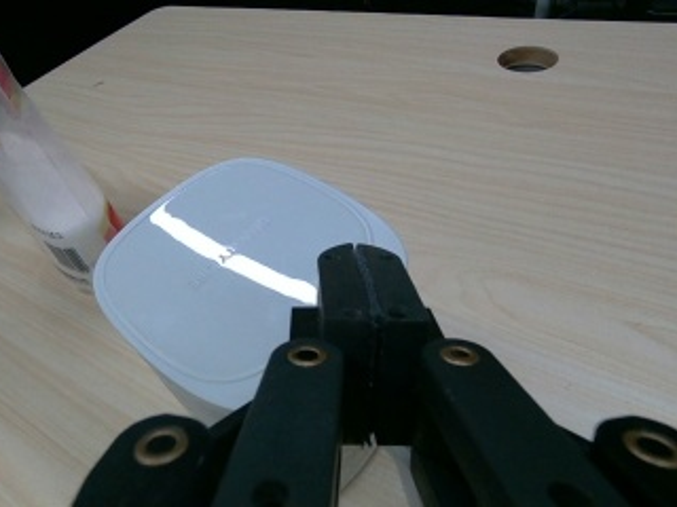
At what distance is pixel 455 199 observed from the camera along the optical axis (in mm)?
302

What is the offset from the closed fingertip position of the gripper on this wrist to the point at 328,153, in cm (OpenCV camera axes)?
(-1.1, -8.6, 24.3)

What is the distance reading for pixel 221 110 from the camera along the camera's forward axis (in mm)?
425

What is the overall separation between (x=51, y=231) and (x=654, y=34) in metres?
0.489

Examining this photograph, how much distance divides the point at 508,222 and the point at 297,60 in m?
0.300

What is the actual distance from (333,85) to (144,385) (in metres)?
0.309

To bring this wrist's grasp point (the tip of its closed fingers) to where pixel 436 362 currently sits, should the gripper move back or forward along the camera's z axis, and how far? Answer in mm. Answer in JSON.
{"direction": "back", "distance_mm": 41}

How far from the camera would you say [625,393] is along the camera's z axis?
207 mm

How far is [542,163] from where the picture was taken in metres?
0.315

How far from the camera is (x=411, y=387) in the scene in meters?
0.081

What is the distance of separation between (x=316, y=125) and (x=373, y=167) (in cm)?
7.9

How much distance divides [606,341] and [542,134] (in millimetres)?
171

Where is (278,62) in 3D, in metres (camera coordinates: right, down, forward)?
(-0.063, -0.200, 0.476)

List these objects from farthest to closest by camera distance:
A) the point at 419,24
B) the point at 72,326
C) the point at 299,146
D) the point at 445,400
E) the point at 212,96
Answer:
the point at 419,24, the point at 212,96, the point at 299,146, the point at 72,326, the point at 445,400

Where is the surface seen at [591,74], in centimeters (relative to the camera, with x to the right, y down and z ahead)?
(20.3, -14.4, 38.0)

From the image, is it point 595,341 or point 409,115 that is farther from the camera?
point 409,115

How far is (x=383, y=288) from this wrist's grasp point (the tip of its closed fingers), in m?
0.024

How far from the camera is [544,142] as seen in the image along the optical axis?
1.080 feet

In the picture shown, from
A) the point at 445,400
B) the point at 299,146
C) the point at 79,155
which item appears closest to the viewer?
the point at 445,400

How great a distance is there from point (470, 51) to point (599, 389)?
0.335 m

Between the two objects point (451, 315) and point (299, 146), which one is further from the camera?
point (299, 146)

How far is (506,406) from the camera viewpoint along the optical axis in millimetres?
62

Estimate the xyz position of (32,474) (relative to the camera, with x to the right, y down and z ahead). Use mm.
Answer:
(-149, 108, 214)

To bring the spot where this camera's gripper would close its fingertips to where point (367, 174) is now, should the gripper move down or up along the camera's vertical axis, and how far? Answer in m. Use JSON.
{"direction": "up", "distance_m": 0.066}

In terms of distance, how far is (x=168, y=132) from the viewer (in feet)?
1.356

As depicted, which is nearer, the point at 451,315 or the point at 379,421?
the point at 379,421

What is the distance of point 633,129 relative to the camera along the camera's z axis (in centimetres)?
32.6
